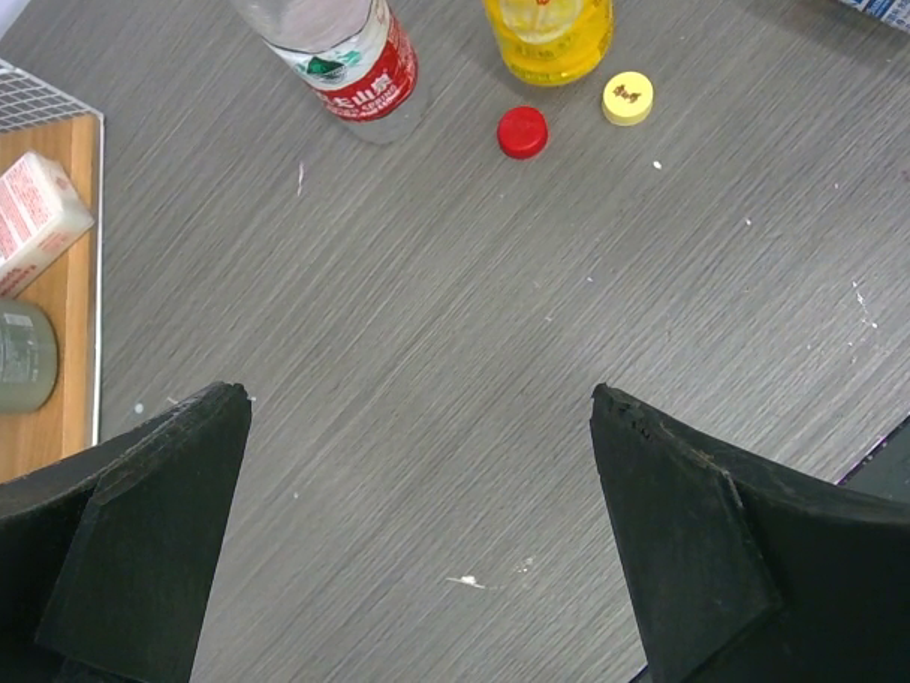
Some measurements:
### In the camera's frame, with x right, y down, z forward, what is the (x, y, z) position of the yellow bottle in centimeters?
(5.7, -15.7, 28.9)

